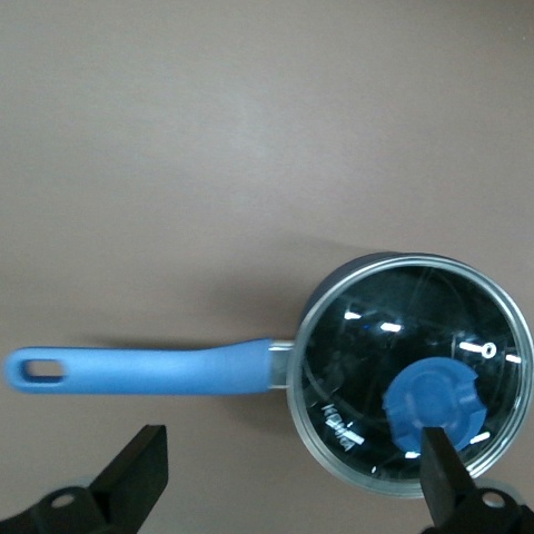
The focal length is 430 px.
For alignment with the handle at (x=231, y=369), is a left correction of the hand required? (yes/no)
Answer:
yes
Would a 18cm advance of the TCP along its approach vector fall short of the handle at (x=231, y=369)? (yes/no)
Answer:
no
